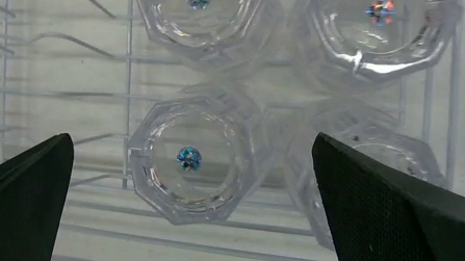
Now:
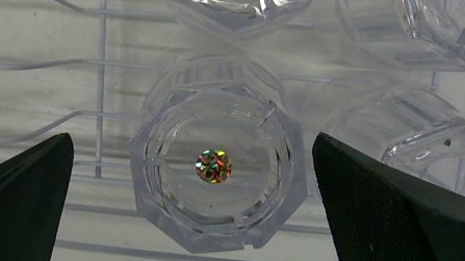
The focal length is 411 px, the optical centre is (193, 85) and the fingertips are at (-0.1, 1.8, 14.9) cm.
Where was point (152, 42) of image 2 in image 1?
[169, 80]
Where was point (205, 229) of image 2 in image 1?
[185, 207]
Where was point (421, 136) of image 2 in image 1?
[340, 135]
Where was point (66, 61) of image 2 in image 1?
[99, 94]
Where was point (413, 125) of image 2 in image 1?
[340, 128]
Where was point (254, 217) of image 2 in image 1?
[220, 199]
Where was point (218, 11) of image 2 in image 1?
[185, 48]
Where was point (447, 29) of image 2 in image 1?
[350, 54]
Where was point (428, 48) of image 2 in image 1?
[337, 68]
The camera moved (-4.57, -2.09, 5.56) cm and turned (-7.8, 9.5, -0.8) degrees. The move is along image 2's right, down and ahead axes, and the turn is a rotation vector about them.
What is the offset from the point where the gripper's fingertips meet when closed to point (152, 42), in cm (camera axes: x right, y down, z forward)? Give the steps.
Match in image 1: (169, 80)
Lens distortion: small
Corrected for the turn = (169, 80) rotated by (7.8, -9.5, 0.8) degrees = (99, 22)
Shift in x = 99 − 152 = -53 px
Pixels from centre = 99 − 193 = -94 px
Depth = (focal length × move right − pixels from centre × move ahead) / shift = (411 × (-4.57) − (-94) × 5.56) / (-53) = (-1878.27 − (-522.64)) / (-53) = -1355.63 / (-53) = 25.6 cm
Right of the camera = (x − centre x) × depth / focal length = (152 − 193) × 25.6 / 411 = -2.6 cm
Down from the camera = (y − centre y) × depth / focal length = (42 − 85) × 25.6 / 411 = -2.7 cm
From the fingertips = (right, down, depth) − fingertips = (-2.6, -2.7, 25.6) − (-0.1, 1.8, 14.9) = (-2.5, -4.5, 10.7) cm
Would closing now pinch that exact spot? no
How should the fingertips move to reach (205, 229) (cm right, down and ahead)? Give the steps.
Match in image 1: (185, 207)
Lens distortion: small
Corrected for the turn = (185, 207) rotated by (7.8, -9.5, 0.8) degrees = (116, 149)
Shift in x = 116 − 205 = -89 px
Pixels from centre = 116 − 193 = -77 px
Depth = (focal length × move right − pixels from centre × move ahead) / shift = (411 × (-4.57) − (-77) × 5.56) / (-89) = (-1878.27 − (-428.12)) / (-89) = -1450.15 / (-89) = 16.3 cm
Right of the camera = (x − centre x) × depth / focal length = (205 − 193) × 16.3 / 411 = 0.5 cm
Down from the camera = (y − centre y) × depth / focal length = (229 − 85) × 16.3 / 411 = 5.7 cm
From the fingertips = (right, down, depth) − fingertips = (0.5, 5.7, 16.3) − (-0.1, 1.8, 14.9) = (0.6, 3.9, 1.4) cm
Would closing now pinch that exact spot? no
